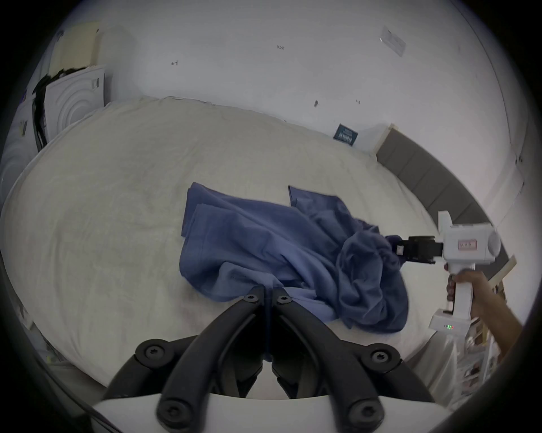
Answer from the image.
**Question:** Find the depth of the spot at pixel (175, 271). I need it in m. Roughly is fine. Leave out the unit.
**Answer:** 0.17

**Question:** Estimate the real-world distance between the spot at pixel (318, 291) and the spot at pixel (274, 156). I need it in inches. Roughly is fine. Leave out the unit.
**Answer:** 15

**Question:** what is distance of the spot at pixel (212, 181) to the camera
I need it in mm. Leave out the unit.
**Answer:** 290

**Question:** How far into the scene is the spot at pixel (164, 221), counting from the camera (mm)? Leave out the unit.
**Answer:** 205

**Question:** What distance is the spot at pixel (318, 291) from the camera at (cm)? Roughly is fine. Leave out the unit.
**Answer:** 19

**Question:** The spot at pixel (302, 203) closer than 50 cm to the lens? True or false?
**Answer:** true

